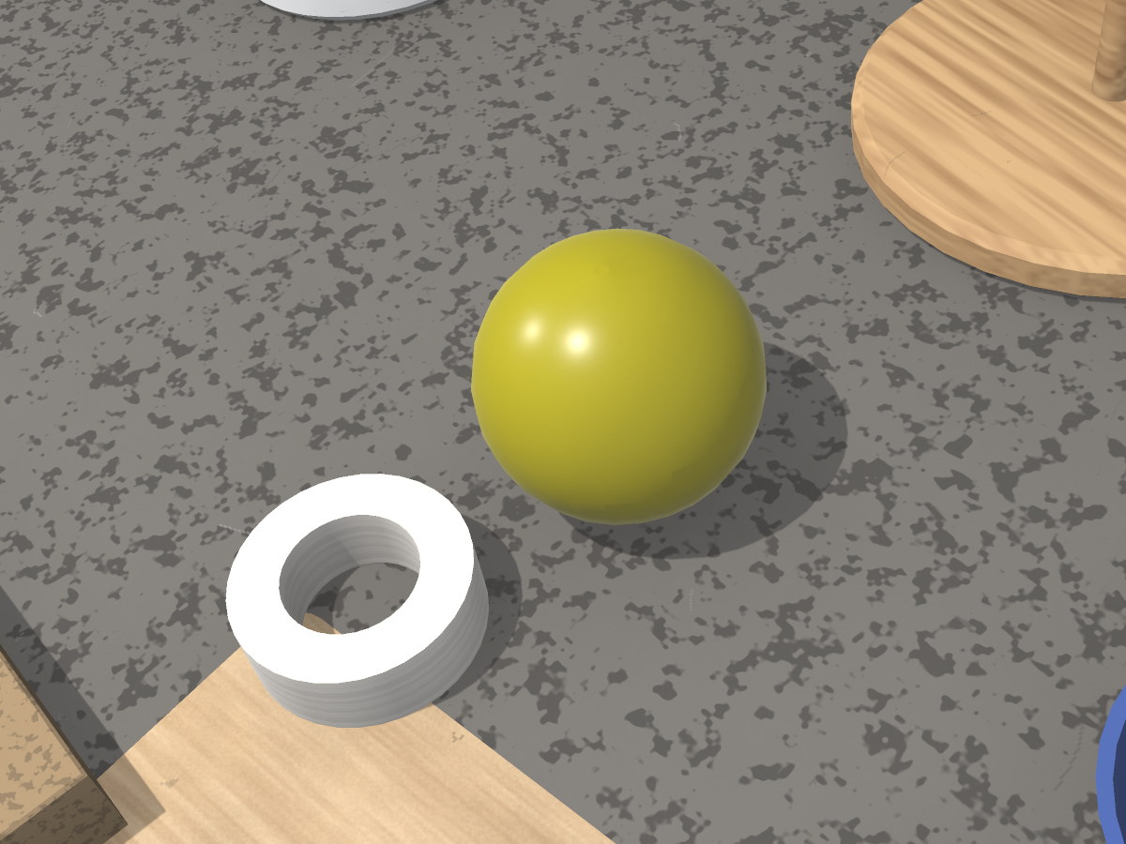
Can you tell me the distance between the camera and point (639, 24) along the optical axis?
473 mm

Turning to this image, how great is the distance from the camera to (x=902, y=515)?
1.090 feet

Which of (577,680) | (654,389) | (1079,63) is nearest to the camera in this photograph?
(654,389)

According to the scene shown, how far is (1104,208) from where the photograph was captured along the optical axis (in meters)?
0.37

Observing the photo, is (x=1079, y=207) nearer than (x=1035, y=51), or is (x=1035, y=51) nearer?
(x=1079, y=207)

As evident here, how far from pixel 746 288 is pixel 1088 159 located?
0.315 ft

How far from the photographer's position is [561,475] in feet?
1.00

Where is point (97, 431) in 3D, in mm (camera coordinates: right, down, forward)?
(-125, 3, 385)

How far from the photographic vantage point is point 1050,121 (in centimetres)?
39.3

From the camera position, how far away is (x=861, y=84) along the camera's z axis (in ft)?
1.36

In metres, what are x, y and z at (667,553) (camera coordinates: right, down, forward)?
(0.024, 0.031, 0.334)

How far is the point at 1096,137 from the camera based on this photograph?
386 millimetres

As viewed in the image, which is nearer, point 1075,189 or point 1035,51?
point 1075,189

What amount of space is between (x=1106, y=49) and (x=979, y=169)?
0.05m

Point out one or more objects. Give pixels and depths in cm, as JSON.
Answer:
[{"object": "ball", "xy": [618, 376], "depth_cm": 29.3}]

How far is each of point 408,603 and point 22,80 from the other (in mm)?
292

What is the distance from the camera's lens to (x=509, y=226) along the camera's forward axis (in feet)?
1.37
